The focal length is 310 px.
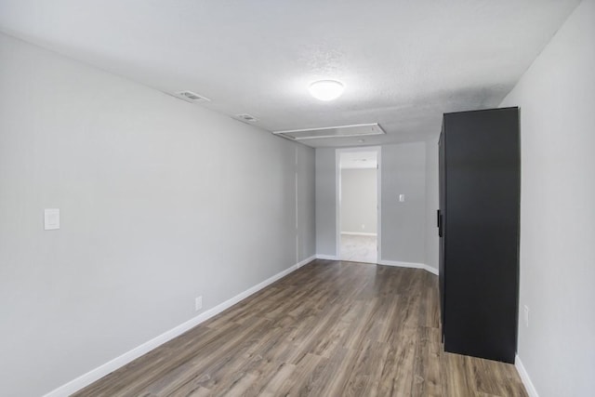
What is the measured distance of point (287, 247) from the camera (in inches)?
201

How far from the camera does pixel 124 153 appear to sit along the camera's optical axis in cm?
240

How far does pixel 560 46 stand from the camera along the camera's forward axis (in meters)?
1.64

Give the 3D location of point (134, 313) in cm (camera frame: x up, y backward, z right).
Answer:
(-93, -250, -132)

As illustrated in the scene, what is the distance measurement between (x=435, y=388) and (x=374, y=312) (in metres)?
1.36

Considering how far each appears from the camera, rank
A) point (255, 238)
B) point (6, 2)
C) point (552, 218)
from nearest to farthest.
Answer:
point (6, 2) → point (552, 218) → point (255, 238)

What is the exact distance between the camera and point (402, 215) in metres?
5.57

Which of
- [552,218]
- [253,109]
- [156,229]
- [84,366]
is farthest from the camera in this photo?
[253,109]

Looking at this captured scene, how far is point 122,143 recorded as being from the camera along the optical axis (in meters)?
2.38

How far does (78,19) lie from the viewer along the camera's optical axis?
158 cm

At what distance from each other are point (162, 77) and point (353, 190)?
8.06 m

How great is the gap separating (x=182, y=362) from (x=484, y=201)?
272 cm

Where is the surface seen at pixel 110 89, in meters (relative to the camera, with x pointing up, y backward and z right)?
(0.81, -2.28, -1.39)

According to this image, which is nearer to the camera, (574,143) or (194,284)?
(574,143)

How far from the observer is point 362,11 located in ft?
4.91

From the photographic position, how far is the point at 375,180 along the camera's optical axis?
9.66m

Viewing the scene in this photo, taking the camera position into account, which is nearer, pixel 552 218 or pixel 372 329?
pixel 552 218

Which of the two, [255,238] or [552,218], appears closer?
[552,218]

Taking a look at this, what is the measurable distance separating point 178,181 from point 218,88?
940mm

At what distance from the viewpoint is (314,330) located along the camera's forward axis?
3057 millimetres

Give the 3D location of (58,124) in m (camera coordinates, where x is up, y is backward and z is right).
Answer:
(0.48, -1.98, -1.54)

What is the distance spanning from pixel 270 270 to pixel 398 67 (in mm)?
3291

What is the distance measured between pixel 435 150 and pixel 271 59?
12.4 ft
